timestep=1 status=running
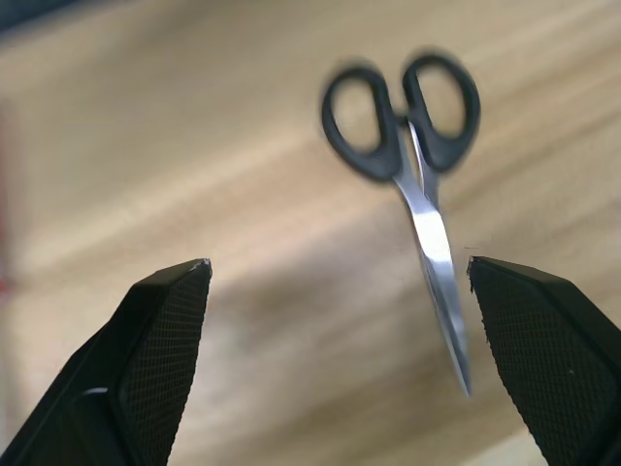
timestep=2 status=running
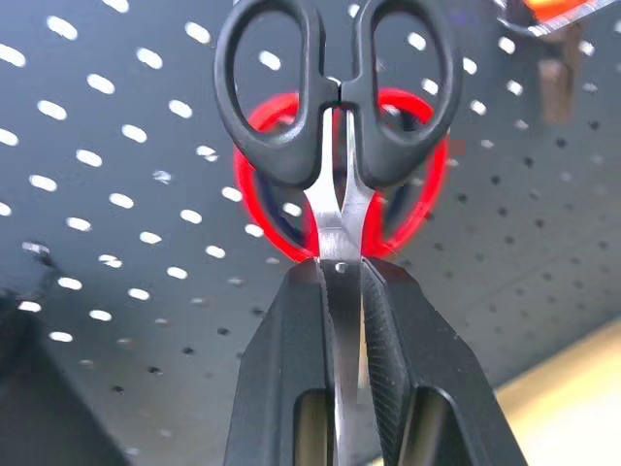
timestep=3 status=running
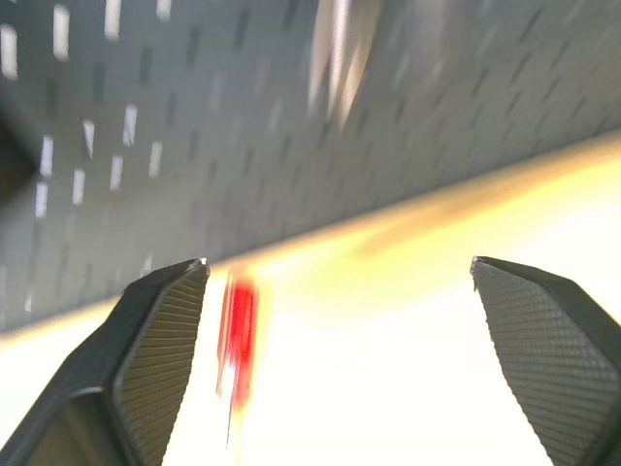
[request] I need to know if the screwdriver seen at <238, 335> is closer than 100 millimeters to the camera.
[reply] no
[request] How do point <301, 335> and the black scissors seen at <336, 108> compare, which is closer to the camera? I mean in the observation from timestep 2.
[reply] point <301, 335>
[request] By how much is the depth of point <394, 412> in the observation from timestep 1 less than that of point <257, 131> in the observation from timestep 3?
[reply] 65 millimeters
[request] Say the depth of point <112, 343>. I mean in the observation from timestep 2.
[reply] about 209 millimeters
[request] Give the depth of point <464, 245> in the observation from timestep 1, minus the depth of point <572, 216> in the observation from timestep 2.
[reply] -93 millimeters
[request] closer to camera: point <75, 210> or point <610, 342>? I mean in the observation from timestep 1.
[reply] point <610, 342>
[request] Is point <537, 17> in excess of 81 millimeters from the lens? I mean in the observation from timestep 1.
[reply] yes
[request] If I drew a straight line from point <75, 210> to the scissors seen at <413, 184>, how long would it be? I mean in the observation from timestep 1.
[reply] about 145 millimeters
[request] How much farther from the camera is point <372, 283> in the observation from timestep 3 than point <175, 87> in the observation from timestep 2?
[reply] 96 millimeters
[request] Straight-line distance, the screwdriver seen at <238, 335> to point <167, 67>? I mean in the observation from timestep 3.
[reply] about 163 millimeters
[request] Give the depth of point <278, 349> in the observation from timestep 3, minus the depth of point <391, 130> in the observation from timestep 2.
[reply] 158 millimeters
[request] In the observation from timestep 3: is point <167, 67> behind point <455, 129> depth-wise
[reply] no
